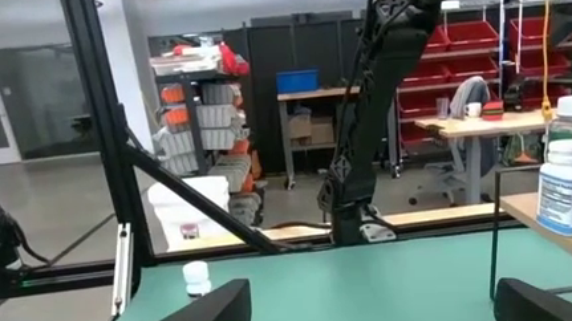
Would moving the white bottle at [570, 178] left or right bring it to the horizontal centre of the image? left
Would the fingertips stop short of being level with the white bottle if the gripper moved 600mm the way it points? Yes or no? no
